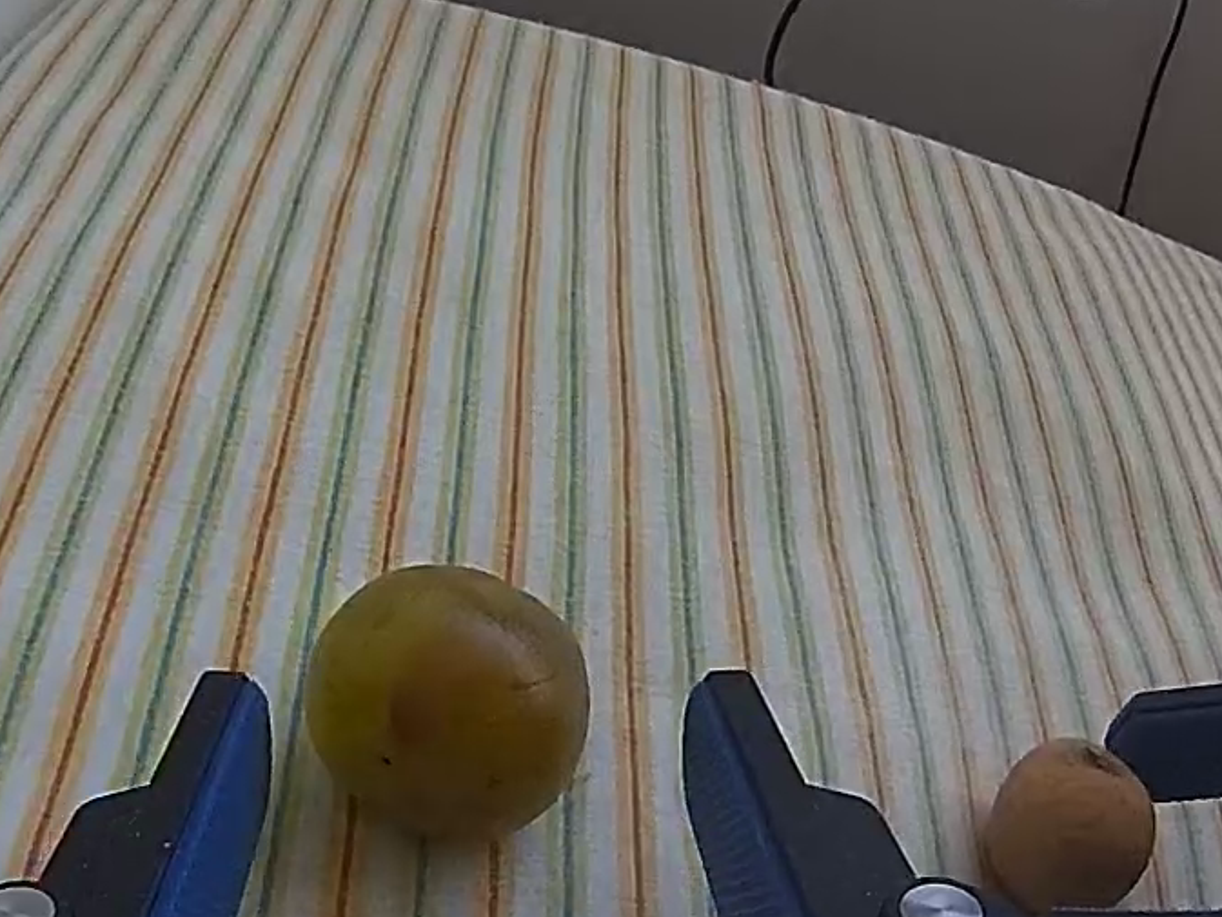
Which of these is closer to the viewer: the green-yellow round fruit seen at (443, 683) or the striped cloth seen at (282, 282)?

Looking at the green-yellow round fruit seen at (443, 683) and the striped cloth seen at (282, 282), the camera sits closer to the green-yellow round fruit.

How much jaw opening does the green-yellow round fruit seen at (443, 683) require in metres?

Measured across, the green-yellow round fruit seen at (443, 683) comes to 0.033 metres.

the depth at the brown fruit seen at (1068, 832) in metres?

The z-distance from the camera to the brown fruit seen at (1068, 832) is 0.128 metres.

